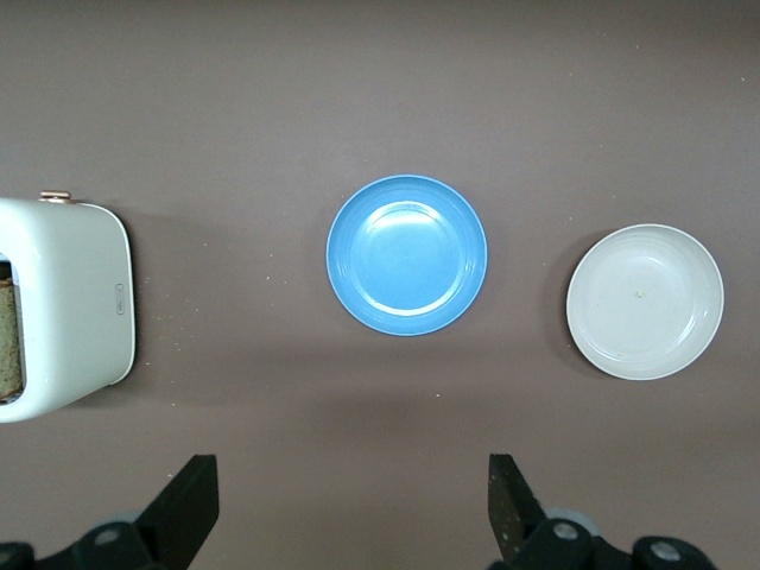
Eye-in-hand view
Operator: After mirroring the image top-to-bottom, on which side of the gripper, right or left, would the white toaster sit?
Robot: left
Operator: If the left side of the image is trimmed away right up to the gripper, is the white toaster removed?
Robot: yes
